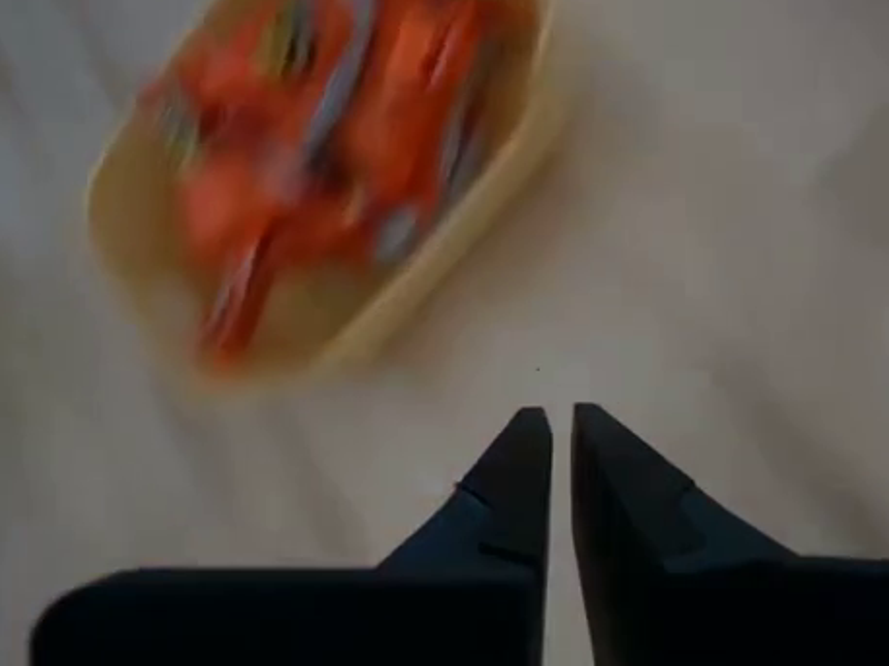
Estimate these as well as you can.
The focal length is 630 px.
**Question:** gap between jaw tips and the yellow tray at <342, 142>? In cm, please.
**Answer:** 10.3 cm

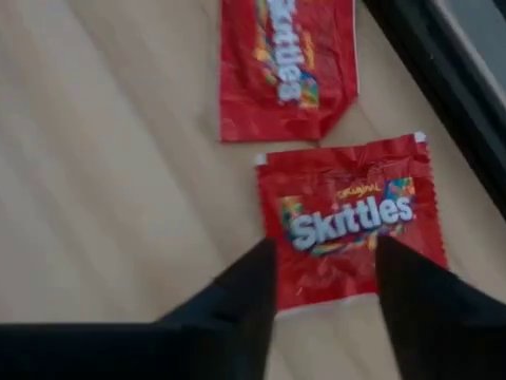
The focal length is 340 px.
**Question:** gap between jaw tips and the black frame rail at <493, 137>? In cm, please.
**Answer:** 11.2 cm

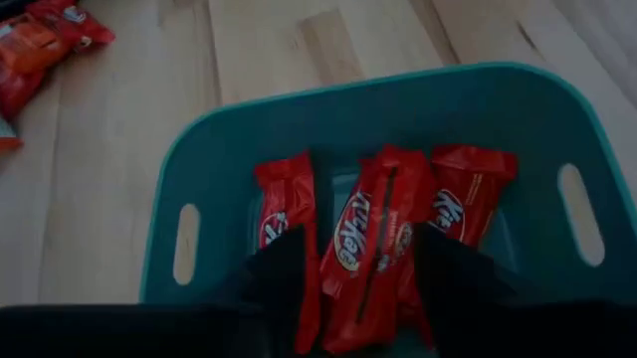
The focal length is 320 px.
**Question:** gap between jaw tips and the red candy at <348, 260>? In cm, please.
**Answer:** 3.6 cm

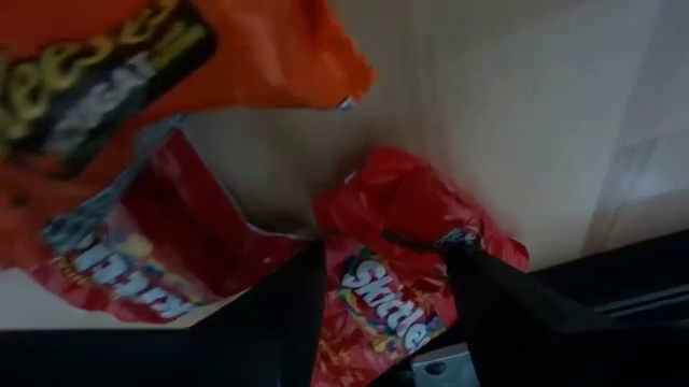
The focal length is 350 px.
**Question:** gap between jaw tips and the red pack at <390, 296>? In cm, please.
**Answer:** 1.3 cm

